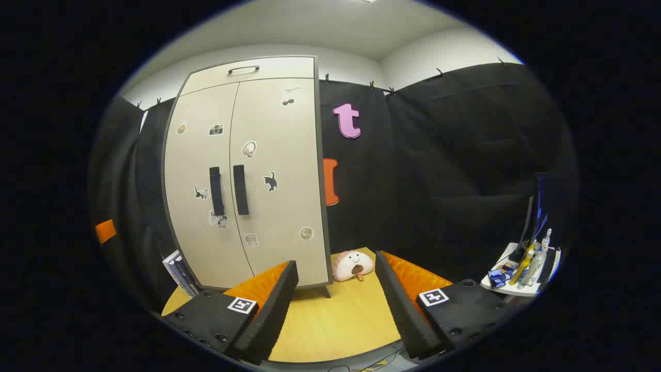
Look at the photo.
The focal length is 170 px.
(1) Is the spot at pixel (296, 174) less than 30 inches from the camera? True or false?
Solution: true
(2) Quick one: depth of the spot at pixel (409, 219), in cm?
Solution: 111.6 centimeters
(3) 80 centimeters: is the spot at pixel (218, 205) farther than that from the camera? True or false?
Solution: false
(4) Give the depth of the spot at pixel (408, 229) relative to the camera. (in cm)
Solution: 112.0 centimeters
